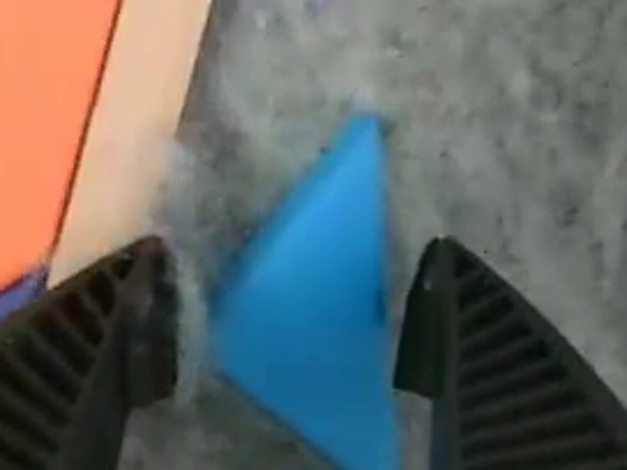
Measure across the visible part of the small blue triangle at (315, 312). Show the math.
Actual size ≈ 2.1 cm
Opposite edges: (213, 317), (388, 309)
Size in pixels = √((388 − 213)² + (317 − 309)²) = 175 px
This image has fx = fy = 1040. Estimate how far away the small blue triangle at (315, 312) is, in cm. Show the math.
Distance from the camera = focal length × actual size ÷ size in pixels = 1040 × 2.1 ÷ 175 = 12.5 cm
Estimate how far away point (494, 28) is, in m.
0.139
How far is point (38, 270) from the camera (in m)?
0.118
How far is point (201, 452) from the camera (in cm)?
13.4
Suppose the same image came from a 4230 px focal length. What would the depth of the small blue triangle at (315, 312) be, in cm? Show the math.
Distance from the camera = focal length × actual size ÷ size in pixels = 4230 × 2.1 ÷ 175 = 50.8 cm
